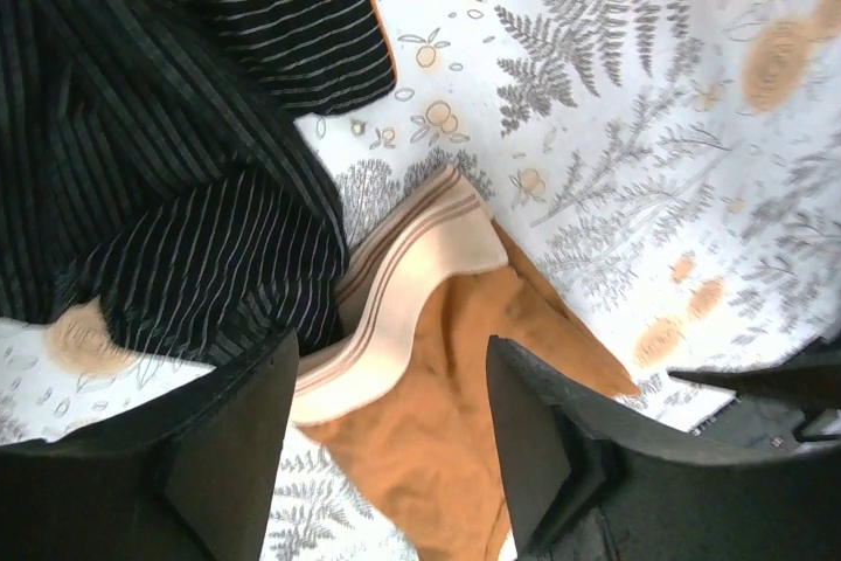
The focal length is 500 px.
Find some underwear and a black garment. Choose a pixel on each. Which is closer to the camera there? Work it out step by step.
Underwear: pixel (442, 286), depth ≈ 24.9 cm
Black garment: pixel (118, 180), depth ≈ 18.1 cm
Comparison: 18.1 < 24.9
Closer to the camera: black garment
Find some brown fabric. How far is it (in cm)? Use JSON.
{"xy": [411, 444], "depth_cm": 25.4}
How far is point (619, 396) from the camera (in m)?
0.348
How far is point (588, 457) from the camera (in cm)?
7.1
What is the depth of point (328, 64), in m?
0.182
